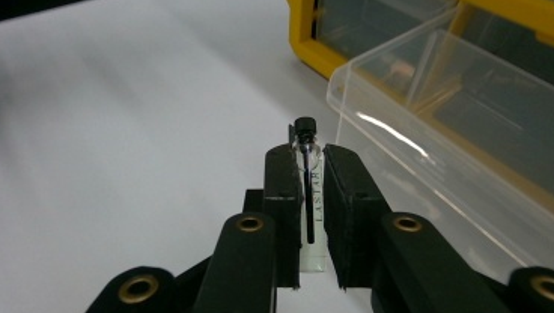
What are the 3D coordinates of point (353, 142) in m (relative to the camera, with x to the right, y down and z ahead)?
(0.040, -0.008, 0.170)

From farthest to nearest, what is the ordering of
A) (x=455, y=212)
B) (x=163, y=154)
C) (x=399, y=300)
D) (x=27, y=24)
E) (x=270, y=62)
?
(x=27, y=24)
(x=270, y=62)
(x=163, y=154)
(x=455, y=212)
(x=399, y=300)

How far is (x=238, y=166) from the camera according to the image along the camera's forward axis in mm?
238

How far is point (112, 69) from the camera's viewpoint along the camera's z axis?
0.311 metres

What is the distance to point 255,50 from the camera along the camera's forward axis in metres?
0.332

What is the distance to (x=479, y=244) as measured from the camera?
13.2cm

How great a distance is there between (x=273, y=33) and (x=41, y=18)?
268 millimetres

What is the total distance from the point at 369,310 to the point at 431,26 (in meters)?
0.156

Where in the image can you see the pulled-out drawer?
(461, 139)

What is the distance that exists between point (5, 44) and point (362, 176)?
0.417 metres

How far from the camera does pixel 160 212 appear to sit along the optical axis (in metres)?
0.214

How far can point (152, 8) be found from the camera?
38.8 centimetres

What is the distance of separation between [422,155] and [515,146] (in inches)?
4.77

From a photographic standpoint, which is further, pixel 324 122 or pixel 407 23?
pixel 324 122

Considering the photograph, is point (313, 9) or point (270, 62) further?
point (270, 62)

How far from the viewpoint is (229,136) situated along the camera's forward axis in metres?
0.257

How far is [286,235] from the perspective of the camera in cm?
7.9

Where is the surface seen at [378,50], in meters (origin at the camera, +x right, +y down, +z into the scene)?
(0.048, -0.050, 0.154)
